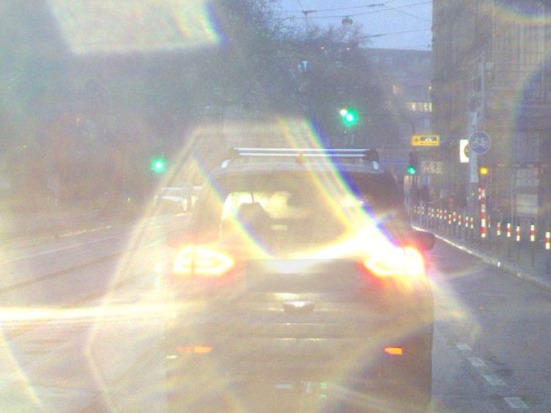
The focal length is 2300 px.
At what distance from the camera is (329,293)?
1471 centimetres

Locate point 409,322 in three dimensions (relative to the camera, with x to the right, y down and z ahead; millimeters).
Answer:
(856, 740, 14764)

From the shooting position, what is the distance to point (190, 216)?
1479cm

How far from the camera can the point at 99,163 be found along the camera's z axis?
48.7 ft

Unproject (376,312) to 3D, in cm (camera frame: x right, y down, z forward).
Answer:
(65, 68, 1479)

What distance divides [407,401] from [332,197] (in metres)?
1.40

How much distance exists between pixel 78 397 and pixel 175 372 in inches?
98.8

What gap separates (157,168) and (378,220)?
145cm

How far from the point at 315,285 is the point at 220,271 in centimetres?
62

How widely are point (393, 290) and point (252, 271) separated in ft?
3.02

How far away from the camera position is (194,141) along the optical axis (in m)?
14.9

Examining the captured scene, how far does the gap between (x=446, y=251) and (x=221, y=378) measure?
11.9ft

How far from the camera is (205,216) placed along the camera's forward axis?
48.5 feet

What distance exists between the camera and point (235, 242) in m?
14.8

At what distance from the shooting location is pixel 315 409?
14705 mm

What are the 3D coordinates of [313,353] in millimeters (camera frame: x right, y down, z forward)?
(243, 937, 14694)

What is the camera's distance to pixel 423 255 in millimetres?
14800

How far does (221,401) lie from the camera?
48.4 ft
